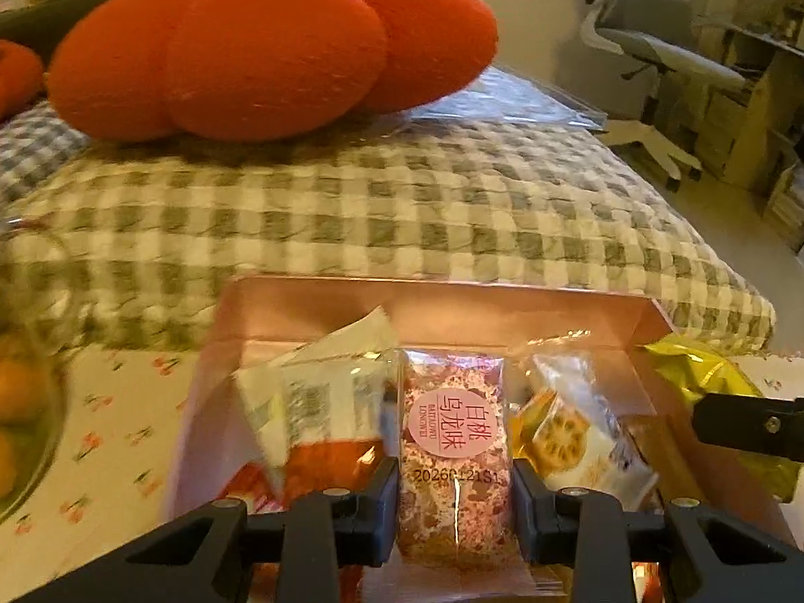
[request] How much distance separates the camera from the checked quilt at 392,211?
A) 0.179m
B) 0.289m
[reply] B) 0.289m
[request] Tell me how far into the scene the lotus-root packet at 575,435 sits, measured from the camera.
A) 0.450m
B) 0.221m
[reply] B) 0.221m
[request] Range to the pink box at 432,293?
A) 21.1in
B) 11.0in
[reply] B) 11.0in
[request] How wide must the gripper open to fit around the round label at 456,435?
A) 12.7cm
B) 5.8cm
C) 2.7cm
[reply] C) 2.7cm
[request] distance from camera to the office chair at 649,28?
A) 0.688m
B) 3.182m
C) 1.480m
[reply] C) 1.480m
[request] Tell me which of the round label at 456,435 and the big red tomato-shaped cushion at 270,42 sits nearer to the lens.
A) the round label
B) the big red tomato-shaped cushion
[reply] A) the round label
